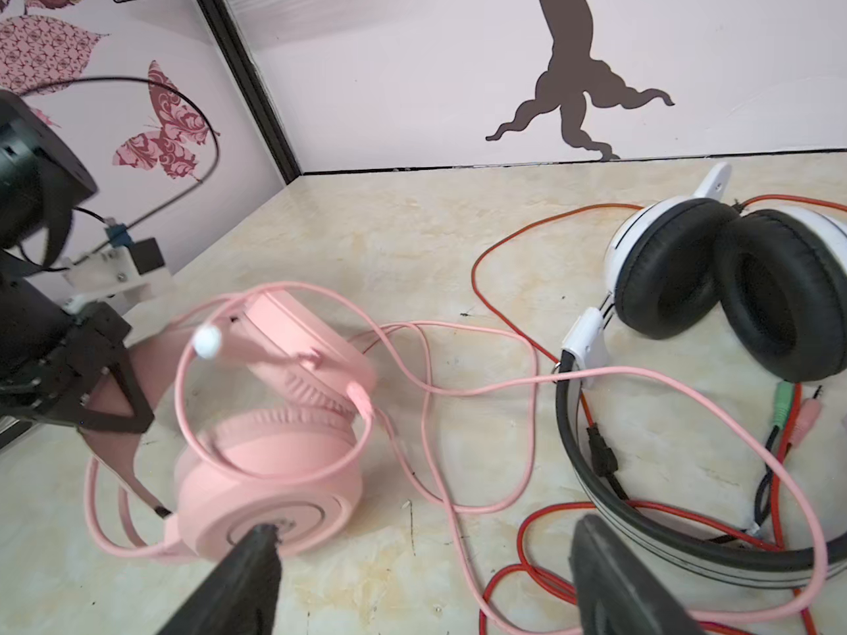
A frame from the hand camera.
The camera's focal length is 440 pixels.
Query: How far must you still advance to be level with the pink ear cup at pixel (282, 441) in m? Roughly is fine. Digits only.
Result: 0.11
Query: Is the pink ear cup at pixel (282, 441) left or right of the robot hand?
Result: left
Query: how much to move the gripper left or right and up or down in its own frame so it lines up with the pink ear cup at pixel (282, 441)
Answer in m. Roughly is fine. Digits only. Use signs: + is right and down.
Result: (-0.07, 0.08)
